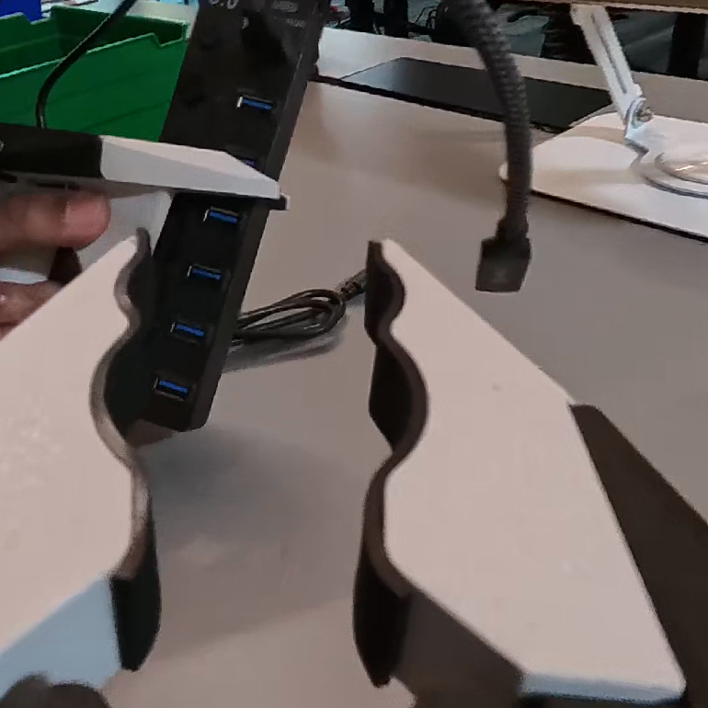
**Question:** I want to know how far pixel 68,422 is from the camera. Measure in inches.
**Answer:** 3.4 in

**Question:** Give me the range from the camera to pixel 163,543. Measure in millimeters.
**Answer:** 265 mm

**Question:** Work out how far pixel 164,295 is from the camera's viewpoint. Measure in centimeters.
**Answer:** 27.1 cm

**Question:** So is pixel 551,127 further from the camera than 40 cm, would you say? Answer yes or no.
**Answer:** yes

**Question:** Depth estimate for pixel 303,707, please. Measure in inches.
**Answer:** 8.6 in

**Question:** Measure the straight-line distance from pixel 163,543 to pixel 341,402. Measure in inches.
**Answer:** 3.9 in

